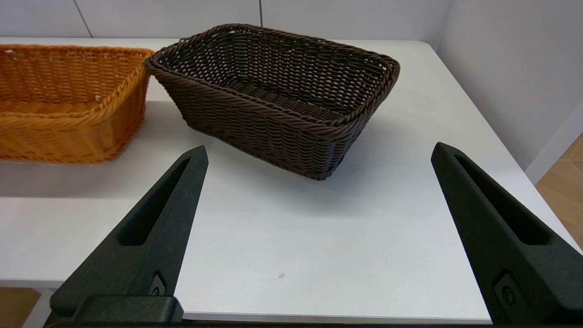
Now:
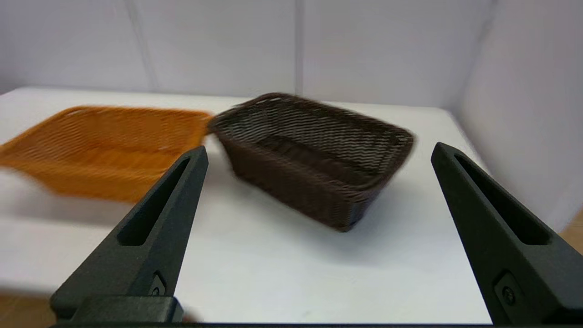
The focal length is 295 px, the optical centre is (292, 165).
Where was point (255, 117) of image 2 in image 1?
[209, 54]
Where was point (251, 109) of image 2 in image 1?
[203, 44]
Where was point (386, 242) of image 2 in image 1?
[369, 188]
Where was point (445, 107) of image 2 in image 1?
[426, 40]
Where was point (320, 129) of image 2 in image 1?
[288, 64]
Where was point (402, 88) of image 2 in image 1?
[379, 20]
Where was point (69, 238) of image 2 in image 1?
out of view
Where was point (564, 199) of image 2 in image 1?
[559, 128]
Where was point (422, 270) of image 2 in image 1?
[410, 216]
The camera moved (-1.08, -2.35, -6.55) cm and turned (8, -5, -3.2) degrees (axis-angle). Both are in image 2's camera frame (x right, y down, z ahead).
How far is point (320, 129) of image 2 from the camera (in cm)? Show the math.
In image 1: (288, 64)
Lens distortion: small
With the camera's turn undone = (288, 64) rotated by (-8, 5, 3.2) degrees = (318, 109)
Disparity in y = 109 - 129 = -20 px
Pixels from centre = 109 - 165 = -56 px
Depth = (focal length * move down - pixels from centre * move ahead) / disparity = (295 * (-2.35) - (-56) * (-6.55)) / (-20) = (-693.25 - 366.8) / (-20) = -1060.05 / (-20) = 53.0 cm
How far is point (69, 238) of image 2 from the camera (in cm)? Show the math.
In image 1: out of view, so can't triangulate
Estimated depth ≈ 40.0 cm
